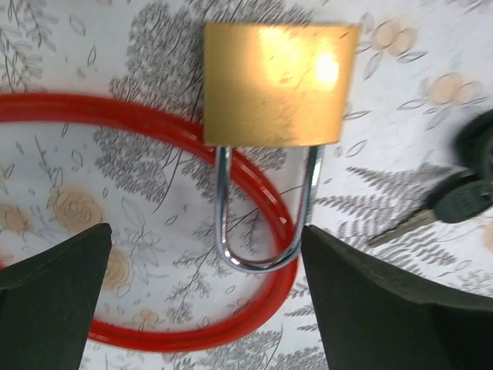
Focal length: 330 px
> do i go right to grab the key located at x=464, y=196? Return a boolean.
true
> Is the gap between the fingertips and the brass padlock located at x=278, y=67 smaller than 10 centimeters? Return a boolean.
true
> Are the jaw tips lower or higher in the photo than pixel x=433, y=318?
In the photo, the jaw tips appear higher than pixel x=433, y=318.
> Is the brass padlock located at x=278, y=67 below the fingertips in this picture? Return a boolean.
False.
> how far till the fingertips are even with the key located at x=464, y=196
That'd be 16 millimeters.
